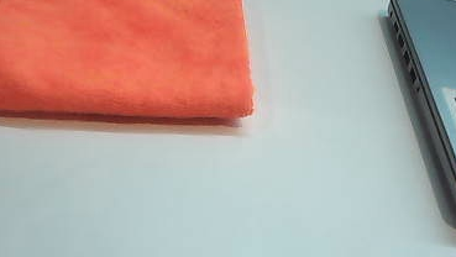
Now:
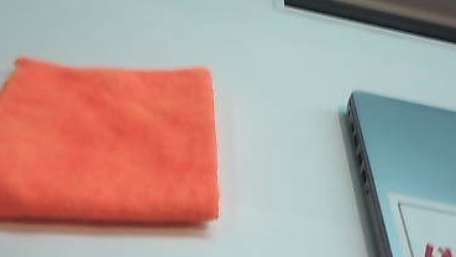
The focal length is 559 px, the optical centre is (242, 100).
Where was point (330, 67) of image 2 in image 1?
out of view
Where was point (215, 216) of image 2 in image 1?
[250, 111]
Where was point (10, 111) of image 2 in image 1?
[16, 6]
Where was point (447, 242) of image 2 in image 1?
out of view
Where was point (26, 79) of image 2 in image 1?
out of view
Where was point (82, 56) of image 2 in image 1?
out of view
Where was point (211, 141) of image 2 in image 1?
[241, 36]
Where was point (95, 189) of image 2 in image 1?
[114, 82]
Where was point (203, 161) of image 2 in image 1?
[233, 55]
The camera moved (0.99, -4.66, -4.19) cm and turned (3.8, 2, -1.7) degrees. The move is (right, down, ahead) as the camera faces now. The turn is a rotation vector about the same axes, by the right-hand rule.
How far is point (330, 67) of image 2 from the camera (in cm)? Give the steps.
Same point in image 1: out of view, so can't triangulate
Depth by eye ≈ 57.8 cm
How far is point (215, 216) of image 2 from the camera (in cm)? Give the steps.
Same point in image 1: (250, 111)
Lens distortion: small
Without the rotation = (250, 111) rotated by (-3.8, -2, 1.7) degrees = (230, 148)
Shift in y = 148 − 216 = -68 px
Pixels from centre = 148 − 100 = 48 px
Depth = (focal length × move down − pixels from centre × move ahead) / shift = (559 × (-4.66) − 48 × (-4.19)) / (-68) = (-2604.94 − (-201.12)) / (-68) = -2403.82 / (-68) = 35.4 cm
